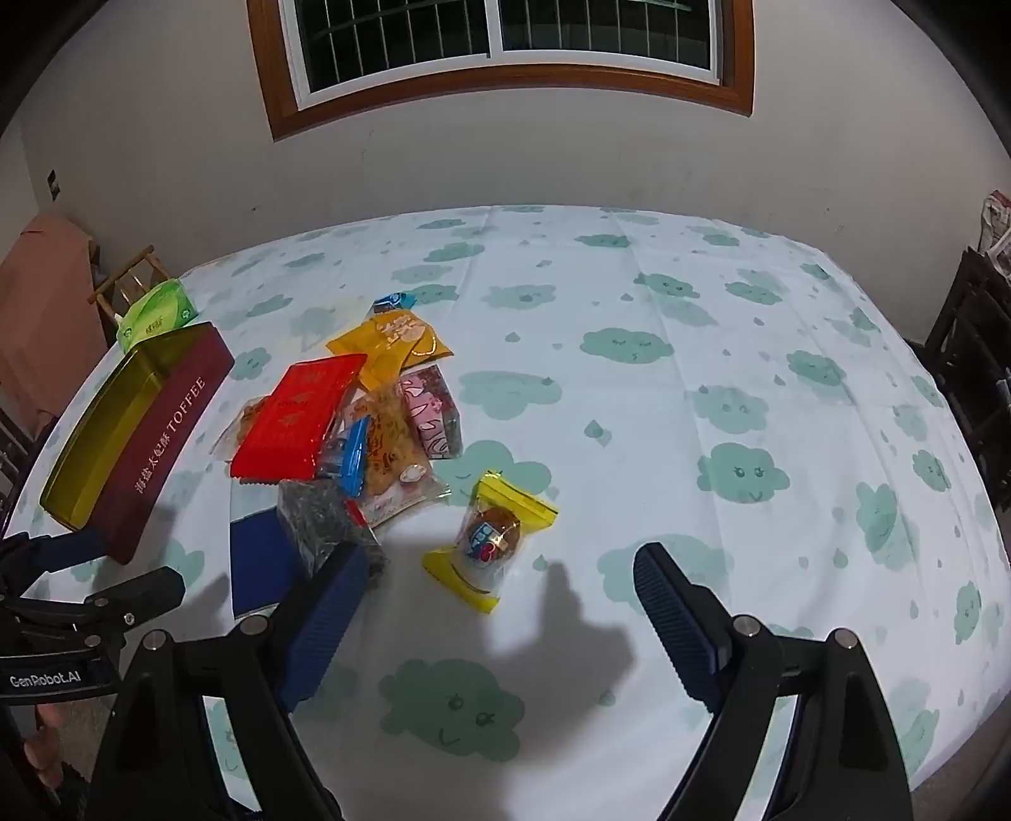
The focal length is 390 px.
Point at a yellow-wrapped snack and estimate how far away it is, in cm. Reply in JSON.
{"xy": [503, 511], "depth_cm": 18.0}
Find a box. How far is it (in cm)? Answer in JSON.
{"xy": [170, 369], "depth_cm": 24.8}
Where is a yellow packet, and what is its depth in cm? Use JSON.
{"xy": [395, 340], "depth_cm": 26.6}
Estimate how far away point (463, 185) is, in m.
1.032
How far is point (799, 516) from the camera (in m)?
0.178
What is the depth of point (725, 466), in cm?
20.7
